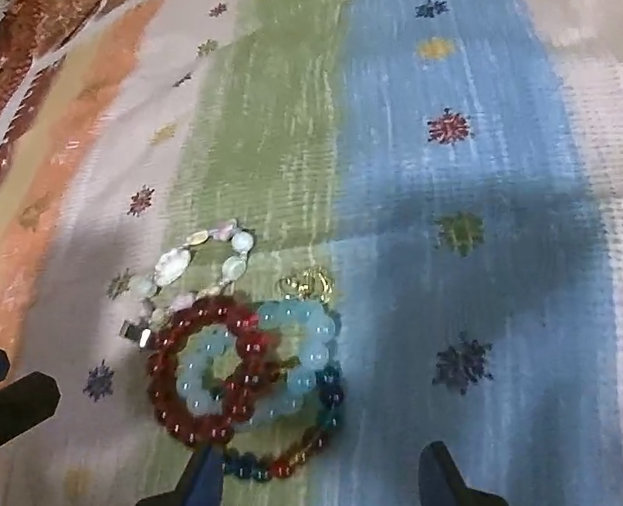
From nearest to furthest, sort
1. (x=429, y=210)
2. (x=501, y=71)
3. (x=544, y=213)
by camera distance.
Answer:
(x=544, y=213) < (x=429, y=210) < (x=501, y=71)

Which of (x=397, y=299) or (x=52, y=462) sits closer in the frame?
(x=397, y=299)

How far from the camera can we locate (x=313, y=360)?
188 mm

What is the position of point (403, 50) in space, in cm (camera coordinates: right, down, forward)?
(5.2, -12.2, 26.1)

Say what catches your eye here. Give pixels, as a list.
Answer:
- red bead bracelet [208, 372]
- pale blue bead bracelet [306, 368]

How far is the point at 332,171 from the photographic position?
0.235 meters

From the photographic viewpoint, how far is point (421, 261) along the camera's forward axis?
19.0 centimetres

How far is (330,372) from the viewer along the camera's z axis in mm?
182

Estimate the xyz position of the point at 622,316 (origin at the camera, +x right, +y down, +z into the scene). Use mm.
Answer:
(112, 18, 144)

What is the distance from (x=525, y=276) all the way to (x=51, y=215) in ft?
1.110

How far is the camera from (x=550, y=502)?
0.403ft

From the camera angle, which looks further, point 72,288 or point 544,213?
point 72,288

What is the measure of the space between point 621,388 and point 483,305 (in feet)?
0.198

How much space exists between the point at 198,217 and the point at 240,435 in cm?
12.7

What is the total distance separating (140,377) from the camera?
0.223 m

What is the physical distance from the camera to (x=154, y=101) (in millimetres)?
356

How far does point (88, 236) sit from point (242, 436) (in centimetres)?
19.2

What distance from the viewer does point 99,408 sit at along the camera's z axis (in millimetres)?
224
